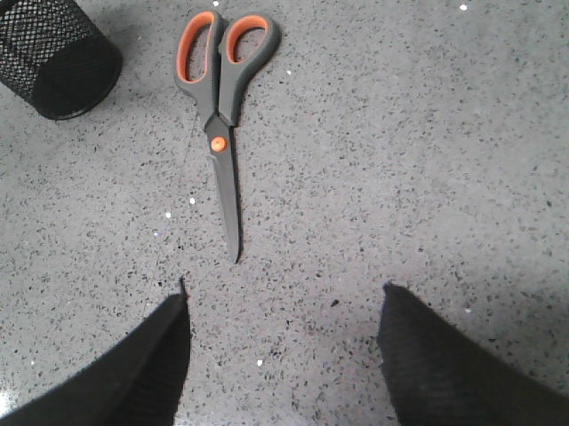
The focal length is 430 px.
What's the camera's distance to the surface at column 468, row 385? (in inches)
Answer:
2.7 inches.
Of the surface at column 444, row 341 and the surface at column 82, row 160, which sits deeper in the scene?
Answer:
The surface at column 82, row 160.
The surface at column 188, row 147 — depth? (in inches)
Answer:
11.7 inches.
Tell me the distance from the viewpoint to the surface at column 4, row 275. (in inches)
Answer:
11.6 inches.
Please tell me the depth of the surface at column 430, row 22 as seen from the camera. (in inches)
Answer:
11.4 inches.
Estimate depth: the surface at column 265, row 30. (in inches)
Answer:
12.2 inches.
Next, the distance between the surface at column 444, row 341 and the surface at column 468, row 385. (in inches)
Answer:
0.6 inches.
